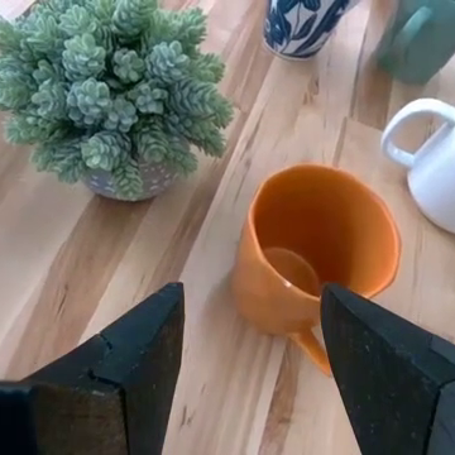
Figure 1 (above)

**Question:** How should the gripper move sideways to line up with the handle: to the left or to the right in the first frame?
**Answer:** right

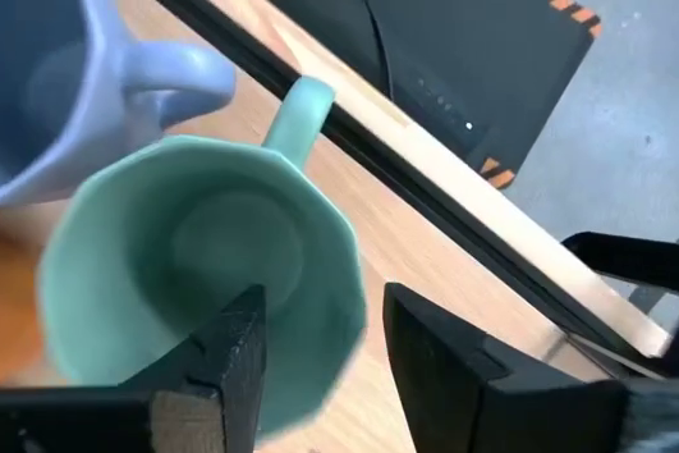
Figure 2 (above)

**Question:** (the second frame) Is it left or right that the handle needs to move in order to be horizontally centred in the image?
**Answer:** right

